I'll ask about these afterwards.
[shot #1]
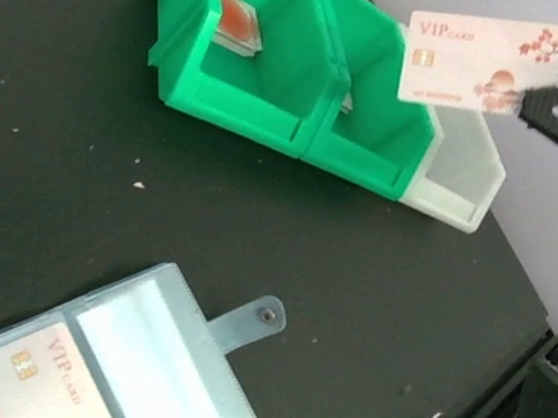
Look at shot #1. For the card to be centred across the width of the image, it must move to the left.
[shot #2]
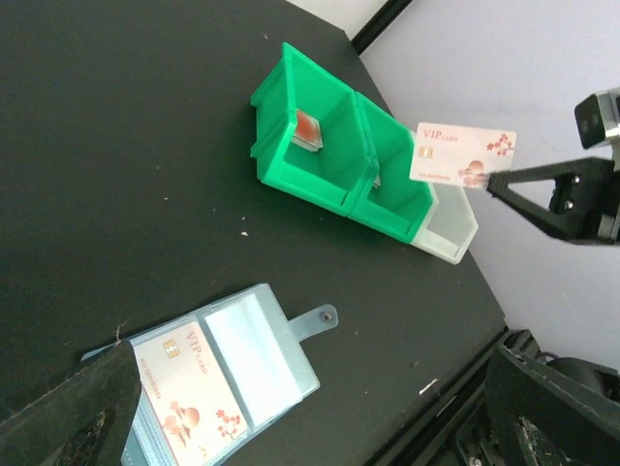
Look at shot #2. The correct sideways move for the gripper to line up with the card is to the right.
